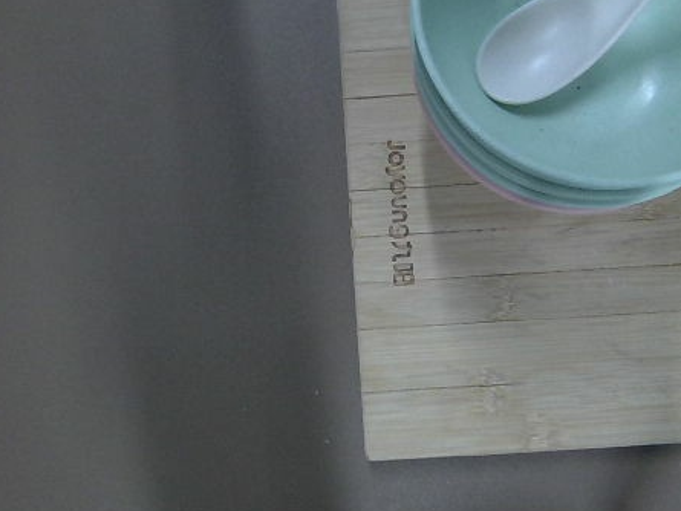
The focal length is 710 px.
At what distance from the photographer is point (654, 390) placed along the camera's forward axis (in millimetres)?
332

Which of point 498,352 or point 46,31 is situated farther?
point 46,31

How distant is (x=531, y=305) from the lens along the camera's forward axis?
338mm

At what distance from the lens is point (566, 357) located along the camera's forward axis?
336mm

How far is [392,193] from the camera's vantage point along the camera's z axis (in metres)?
0.34

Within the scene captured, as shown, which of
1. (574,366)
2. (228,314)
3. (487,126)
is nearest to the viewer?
(487,126)

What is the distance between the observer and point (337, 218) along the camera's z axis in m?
0.35

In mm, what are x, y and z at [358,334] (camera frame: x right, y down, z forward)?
(9, 39, 346)

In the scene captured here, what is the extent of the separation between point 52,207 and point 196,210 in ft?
0.24

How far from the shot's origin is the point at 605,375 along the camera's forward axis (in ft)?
1.10

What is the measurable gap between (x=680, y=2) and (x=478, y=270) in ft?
0.47

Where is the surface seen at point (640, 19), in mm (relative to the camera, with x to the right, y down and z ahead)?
(123, -97, 283)

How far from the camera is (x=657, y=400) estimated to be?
0.33 metres

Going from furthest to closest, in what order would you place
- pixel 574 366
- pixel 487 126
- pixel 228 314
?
pixel 228 314 → pixel 574 366 → pixel 487 126

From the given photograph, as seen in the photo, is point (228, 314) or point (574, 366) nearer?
point (574, 366)

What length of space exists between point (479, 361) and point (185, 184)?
17.1cm

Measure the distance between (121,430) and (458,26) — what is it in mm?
252

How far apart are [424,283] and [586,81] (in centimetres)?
12.0

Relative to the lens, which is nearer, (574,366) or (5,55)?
(574,366)

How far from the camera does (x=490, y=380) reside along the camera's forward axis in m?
0.34

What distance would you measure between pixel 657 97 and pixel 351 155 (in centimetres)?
14.2

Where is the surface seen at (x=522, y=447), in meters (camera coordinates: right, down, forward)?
(0.088, 0.094, 0.338)

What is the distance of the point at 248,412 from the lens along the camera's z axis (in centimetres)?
35.7
